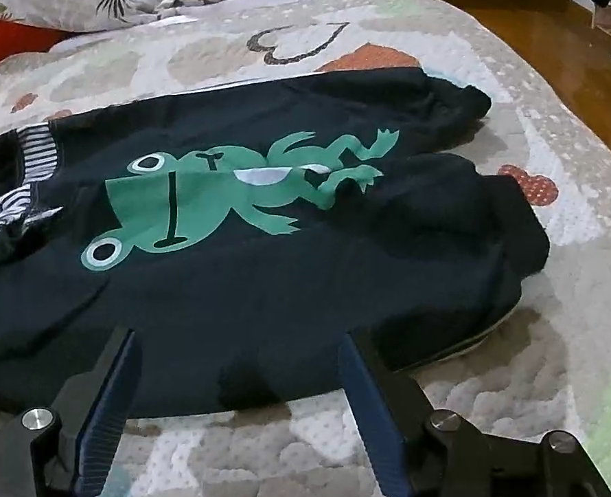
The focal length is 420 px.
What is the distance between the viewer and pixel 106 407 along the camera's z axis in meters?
0.081

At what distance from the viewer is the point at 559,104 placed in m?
0.341

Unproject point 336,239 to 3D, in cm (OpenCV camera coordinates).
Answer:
(1.7, -0.5, 22.6)

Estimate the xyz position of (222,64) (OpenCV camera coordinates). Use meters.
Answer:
(-0.088, -0.206, 0.434)

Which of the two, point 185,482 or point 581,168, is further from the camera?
point 581,168

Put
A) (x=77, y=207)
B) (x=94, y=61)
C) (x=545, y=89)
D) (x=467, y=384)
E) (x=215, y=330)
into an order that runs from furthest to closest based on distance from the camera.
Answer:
(x=94, y=61), (x=545, y=89), (x=77, y=207), (x=215, y=330), (x=467, y=384)

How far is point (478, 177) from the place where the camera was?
20.2cm

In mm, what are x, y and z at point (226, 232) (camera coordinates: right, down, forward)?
(-46, -9, 240)

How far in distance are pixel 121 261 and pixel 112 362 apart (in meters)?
0.156

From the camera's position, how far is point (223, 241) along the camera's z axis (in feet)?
0.772

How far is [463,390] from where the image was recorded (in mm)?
169

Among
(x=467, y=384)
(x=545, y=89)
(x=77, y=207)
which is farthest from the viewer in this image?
(x=545, y=89)

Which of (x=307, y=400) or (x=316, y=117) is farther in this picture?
(x=316, y=117)

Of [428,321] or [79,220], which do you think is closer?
[428,321]

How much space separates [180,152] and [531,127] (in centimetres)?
27.6

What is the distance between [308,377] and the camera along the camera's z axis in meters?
0.172

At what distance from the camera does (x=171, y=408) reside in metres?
0.168

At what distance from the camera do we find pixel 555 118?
0.314m

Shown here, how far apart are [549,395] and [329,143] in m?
0.203

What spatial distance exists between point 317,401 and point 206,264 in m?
0.097

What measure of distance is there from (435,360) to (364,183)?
102mm

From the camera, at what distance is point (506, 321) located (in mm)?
189

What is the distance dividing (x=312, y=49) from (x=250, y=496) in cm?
41.9
